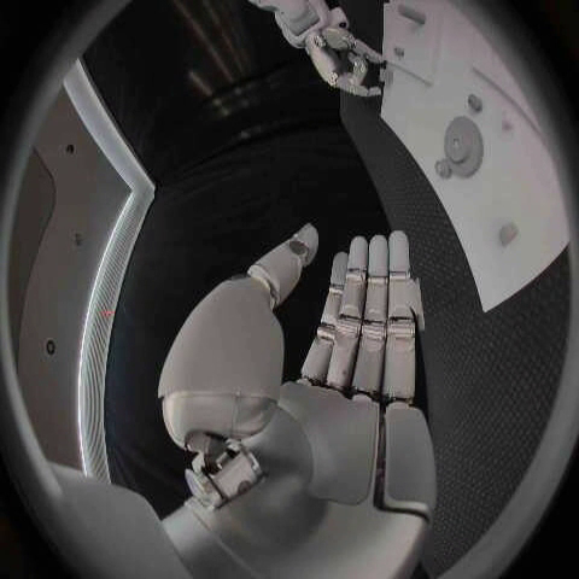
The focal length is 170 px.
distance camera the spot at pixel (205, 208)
~96.0 cm

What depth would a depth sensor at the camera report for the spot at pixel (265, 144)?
~109.0 cm

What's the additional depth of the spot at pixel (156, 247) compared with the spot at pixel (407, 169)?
~69.9 cm

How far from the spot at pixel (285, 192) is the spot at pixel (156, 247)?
~97.8 cm

